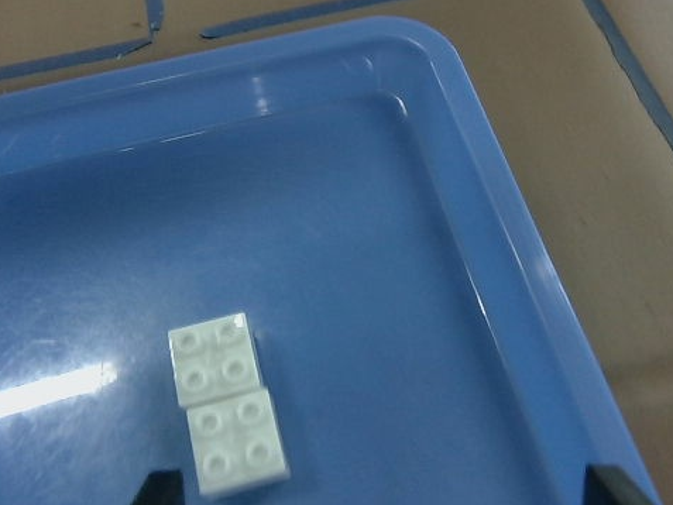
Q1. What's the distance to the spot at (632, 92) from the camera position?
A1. 34.6 centimetres

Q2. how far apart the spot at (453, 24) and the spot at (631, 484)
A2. 29.3 centimetres

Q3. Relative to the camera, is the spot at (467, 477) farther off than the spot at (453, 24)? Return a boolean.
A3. false

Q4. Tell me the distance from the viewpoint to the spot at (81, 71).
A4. 37.1 centimetres

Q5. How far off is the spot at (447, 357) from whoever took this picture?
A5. 29.6 centimetres

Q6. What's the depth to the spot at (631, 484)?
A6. 13.4 centimetres

